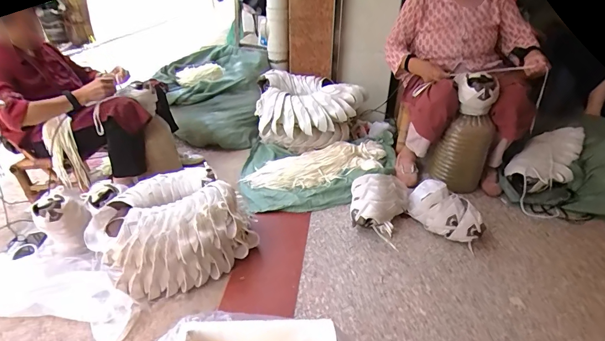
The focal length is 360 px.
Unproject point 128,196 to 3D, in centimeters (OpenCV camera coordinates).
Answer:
(-58.5, 8.6, 121.4)

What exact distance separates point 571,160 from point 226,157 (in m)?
1.512

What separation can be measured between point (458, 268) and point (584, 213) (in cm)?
59.7

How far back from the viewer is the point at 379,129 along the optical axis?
1720mm

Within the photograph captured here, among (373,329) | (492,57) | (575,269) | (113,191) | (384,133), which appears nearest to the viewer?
(373,329)

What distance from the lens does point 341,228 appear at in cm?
132.0

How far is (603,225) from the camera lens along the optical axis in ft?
4.193

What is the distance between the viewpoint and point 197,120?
1.885m

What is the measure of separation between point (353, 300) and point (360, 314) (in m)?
0.051

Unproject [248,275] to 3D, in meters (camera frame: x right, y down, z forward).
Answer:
(-0.170, 0.328, 1.133)

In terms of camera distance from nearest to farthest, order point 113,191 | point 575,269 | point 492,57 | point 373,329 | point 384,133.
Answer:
point 373,329
point 575,269
point 113,191
point 492,57
point 384,133

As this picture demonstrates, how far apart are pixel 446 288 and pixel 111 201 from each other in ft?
3.580

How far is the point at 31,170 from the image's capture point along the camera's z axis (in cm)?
161.2

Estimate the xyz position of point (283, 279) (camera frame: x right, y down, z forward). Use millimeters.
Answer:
(-56, 332, 1102)

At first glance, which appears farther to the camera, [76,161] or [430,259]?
[76,161]

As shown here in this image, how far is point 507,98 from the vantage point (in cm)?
125.2

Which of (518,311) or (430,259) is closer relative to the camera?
(518,311)

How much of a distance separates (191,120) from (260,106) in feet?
1.642

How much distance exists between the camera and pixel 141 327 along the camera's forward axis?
1.024 metres

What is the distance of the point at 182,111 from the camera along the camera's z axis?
2.010 meters

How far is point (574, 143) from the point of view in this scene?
55.35 inches

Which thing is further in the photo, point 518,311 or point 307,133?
point 307,133

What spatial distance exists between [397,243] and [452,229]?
0.608ft
